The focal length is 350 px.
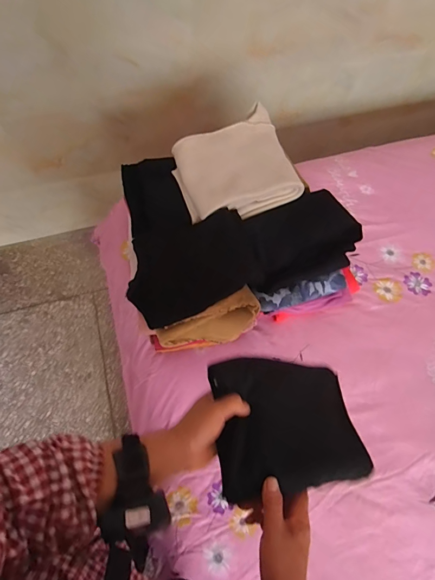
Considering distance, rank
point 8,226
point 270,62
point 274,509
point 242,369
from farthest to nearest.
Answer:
point 8,226 → point 270,62 → point 242,369 → point 274,509

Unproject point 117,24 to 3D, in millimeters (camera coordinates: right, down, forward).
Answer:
(-247, -658, 874)

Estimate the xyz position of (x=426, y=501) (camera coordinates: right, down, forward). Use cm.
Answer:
(41.2, 41.7, 69.6)

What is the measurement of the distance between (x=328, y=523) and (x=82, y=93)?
124.5cm

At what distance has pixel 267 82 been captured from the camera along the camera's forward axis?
43.76 inches

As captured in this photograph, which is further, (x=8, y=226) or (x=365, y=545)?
(x=8, y=226)

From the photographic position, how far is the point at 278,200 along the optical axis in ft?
2.58

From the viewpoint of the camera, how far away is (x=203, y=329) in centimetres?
71.0

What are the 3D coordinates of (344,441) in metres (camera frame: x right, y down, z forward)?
(0.178, 0.213, 0.497)

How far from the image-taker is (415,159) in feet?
3.39

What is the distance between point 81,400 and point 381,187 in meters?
1.19

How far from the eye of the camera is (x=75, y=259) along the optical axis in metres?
1.45

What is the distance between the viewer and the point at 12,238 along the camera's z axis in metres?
1.43

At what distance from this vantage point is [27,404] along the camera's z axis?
1.23 metres

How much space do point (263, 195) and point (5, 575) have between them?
0.71 meters

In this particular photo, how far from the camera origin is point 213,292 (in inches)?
28.91

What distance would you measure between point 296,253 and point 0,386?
113.7 cm

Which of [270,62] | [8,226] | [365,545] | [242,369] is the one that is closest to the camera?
[242,369]

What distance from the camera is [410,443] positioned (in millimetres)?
736

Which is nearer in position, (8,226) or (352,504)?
(352,504)

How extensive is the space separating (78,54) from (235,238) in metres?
0.68

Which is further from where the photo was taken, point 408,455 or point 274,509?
point 408,455

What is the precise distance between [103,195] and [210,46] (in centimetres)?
64.7
